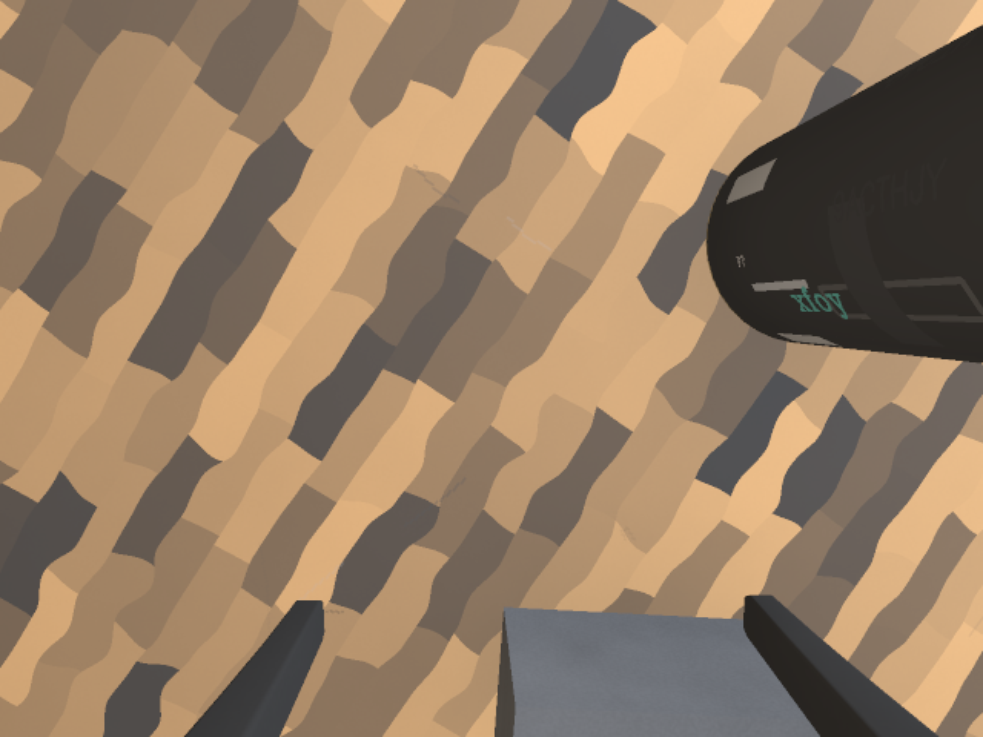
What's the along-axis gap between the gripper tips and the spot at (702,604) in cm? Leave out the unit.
4.1

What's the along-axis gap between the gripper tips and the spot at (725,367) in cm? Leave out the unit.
4.3

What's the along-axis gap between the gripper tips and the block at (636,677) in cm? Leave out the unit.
0.8

